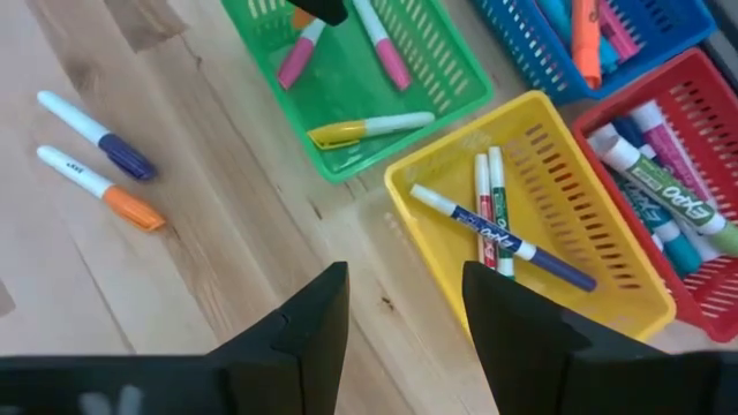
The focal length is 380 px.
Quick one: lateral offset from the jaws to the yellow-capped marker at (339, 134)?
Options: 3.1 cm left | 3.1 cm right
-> 3.1 cm left
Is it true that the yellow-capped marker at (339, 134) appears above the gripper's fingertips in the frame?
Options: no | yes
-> yes
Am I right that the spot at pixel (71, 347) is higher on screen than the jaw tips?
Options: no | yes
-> no
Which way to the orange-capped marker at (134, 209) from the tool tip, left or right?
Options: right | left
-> left
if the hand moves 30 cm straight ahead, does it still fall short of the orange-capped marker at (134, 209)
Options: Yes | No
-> No
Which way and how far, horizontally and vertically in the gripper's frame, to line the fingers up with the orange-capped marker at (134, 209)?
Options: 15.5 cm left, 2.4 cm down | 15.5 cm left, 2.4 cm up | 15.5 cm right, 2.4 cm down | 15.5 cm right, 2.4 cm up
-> 15.5 cm left, 2.4 cm down
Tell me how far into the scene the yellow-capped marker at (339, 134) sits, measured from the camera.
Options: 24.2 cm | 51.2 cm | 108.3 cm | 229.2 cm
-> 24.2 cm
